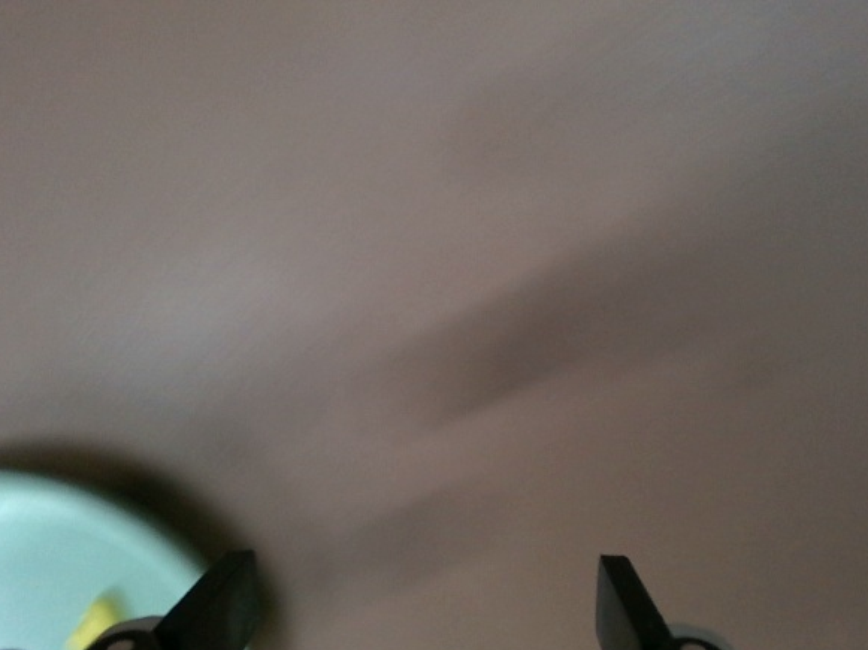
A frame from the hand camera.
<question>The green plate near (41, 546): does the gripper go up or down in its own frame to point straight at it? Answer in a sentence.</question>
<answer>In the gripper frame, pointing straight at the green plate near (41, 546) requires the gripper to move down.</answer>
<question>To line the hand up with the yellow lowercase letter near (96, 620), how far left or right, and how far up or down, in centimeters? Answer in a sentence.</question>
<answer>You point straight at the yellow lowercase letter near (96, 620) after moving 15.8 cm to the left and 6.3 cm down.</answer>
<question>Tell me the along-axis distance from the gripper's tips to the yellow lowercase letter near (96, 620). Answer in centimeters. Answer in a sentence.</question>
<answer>Measured along the approach axis, the fingertips are short of the yellow lowercase letter near (96, 620) by 9.2 cm.</answer>
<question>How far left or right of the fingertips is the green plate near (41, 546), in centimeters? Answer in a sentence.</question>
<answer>The TCP must translate sideways to align with the green plate near (41, 546), by 18.0 cm to the left.</answer>
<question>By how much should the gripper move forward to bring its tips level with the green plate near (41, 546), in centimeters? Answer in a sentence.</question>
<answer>The forward distance from the fingertips along the approach axis to the green plate near (41, 546) is 9.0 cm.</answer>
